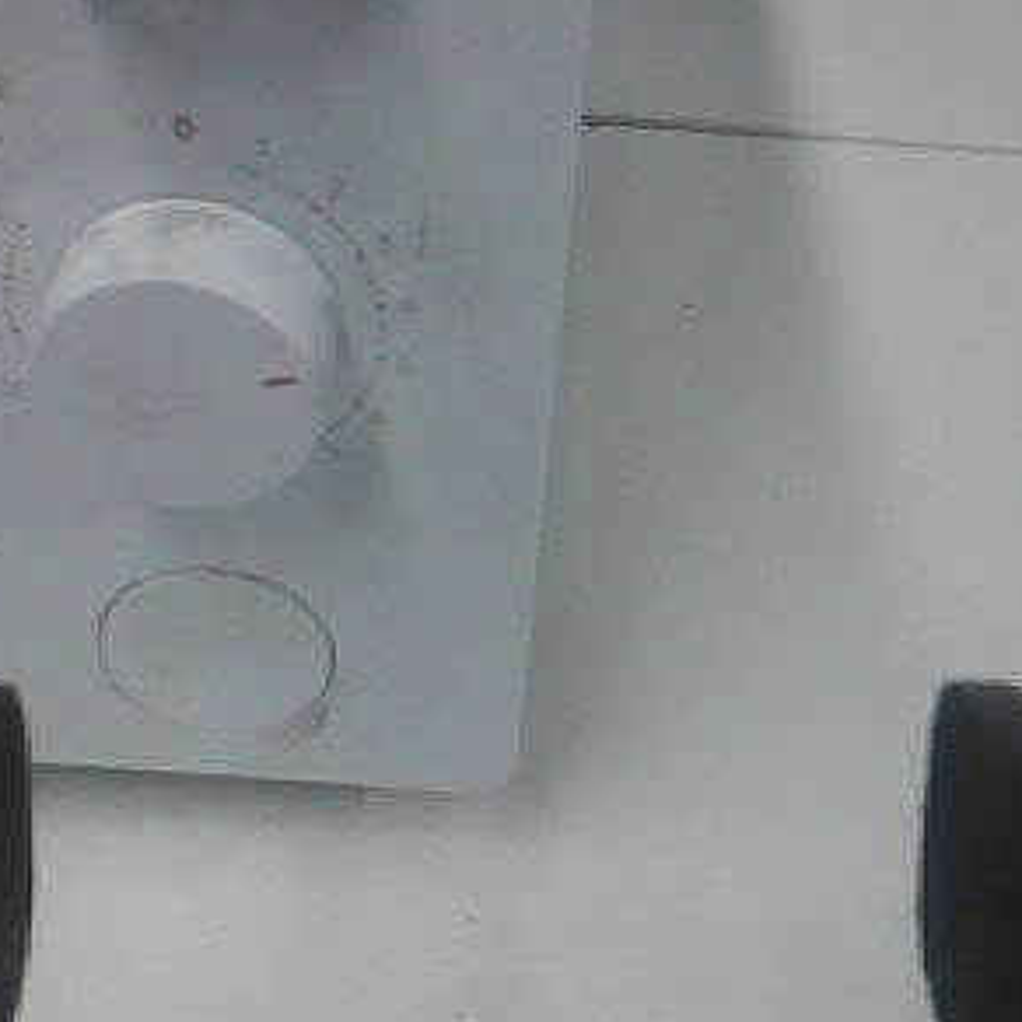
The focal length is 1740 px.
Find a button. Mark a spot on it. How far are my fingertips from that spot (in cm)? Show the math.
Where the fingertips would meet: at (483, 803), depth: about 12.0 cm
Button: at (218, 652), depth: about 26.0 cm
Ahead = object depth - fingertip depth = 26.0 - 12.0 = 14.0 cm
Right of the fingertips: about -3.9 cm
Down from the fingertips: about 1.4 cm
Straight-line distance = sqrt(ahead^2 + right^2 + down^2) = sqrt(14.0^2 + (-3.9)^2 + 1.4^2) = 14.6 cm
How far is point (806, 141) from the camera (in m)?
0.487
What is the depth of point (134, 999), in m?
0.265
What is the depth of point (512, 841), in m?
0.292
